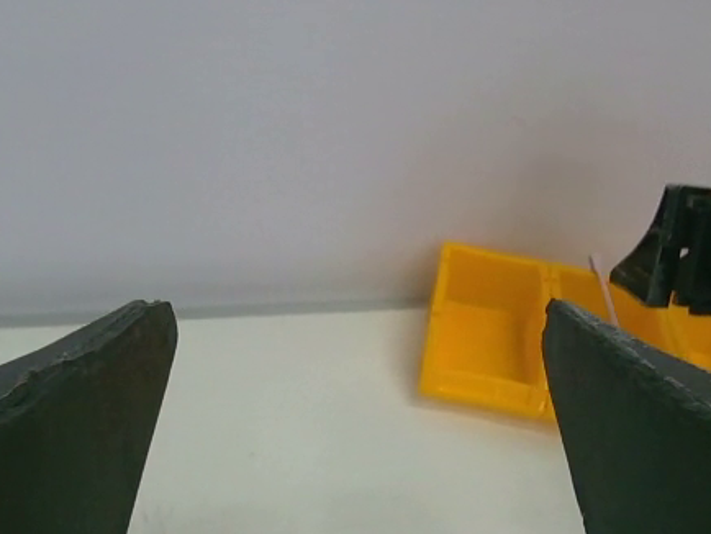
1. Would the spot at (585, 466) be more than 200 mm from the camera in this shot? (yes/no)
no
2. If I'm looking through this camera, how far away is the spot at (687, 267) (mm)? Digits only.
497
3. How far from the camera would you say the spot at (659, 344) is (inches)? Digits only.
25.8
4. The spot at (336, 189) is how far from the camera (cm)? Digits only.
66.7
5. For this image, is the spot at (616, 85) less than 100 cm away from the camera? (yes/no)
yes
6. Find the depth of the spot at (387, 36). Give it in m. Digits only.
0.576
